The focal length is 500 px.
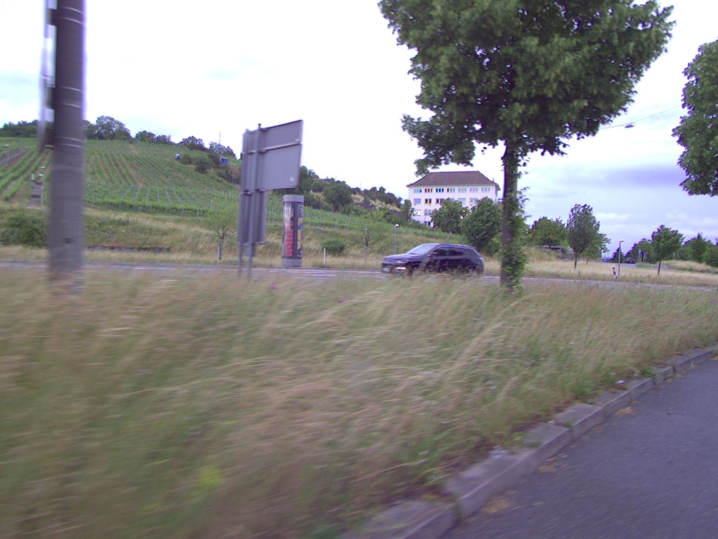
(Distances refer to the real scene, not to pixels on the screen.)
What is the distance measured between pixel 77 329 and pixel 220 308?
7.24ft

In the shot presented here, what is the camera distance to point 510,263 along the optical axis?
10975 mm

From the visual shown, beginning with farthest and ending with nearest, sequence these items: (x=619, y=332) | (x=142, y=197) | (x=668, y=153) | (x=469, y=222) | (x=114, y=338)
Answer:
1. (x=142, y=197)
2. (x=469, y=222)
3. (x=668, y=153)
4. (x=619, y=332)
5. (x=114, y=338)

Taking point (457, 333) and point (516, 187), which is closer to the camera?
point (457, 333)

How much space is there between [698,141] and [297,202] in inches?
912

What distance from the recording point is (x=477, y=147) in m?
10.9

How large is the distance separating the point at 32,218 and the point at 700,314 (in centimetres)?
5161

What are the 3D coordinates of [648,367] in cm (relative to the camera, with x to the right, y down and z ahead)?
(379, 123, 692)

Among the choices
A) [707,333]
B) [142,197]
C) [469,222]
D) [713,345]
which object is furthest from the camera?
[142,197]

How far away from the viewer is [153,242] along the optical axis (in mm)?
47029

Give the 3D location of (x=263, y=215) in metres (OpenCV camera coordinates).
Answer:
(-1.85, -1.01, 9.44)

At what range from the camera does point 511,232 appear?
36.4ft

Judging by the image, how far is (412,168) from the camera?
36.4 ft

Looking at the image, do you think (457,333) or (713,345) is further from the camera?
(713,345)

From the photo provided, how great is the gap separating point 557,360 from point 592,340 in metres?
1.64

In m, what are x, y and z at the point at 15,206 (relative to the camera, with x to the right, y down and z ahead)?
(-35.64, -6.27, 48.88)

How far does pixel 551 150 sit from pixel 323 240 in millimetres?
49756

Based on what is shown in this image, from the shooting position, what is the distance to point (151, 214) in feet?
199

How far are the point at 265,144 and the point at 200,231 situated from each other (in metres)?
46.0

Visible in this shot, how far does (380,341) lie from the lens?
438 centimetres

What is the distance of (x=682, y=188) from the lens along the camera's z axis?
688 inches

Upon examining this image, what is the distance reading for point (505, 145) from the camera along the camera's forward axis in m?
9.94

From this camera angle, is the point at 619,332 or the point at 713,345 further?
the point at 713,345
